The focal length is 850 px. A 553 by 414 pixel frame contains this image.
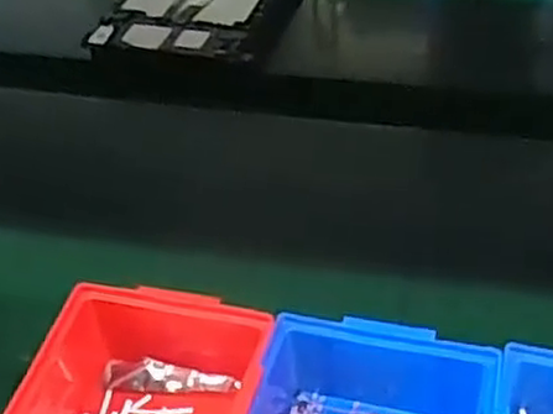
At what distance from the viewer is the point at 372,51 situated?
1.342 m

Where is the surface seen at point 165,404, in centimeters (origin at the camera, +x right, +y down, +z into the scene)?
(-6.4, 11.4, 49.3)

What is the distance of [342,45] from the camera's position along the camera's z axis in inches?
51.99

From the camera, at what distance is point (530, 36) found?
4.380 feet

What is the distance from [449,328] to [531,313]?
8.5 cm

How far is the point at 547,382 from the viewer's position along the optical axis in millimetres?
471

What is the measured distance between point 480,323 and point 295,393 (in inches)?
15.46

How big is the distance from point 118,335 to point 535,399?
0.804 feet

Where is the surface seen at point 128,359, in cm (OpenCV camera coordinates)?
(-9.0, 9.2, 51.7)

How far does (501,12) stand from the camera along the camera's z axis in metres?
1.320

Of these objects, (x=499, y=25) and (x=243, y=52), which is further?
(x=499, y=25)

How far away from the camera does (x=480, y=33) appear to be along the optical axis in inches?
52.79

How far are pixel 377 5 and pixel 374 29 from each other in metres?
0.036

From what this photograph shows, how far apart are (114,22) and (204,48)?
10.0cm

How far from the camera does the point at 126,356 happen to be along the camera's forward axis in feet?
1.697

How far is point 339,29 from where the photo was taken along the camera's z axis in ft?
4.297

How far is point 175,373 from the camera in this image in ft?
1.647

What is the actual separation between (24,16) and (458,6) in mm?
772

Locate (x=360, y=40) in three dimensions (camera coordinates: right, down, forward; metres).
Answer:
(0.131, -0.259, 1.326)
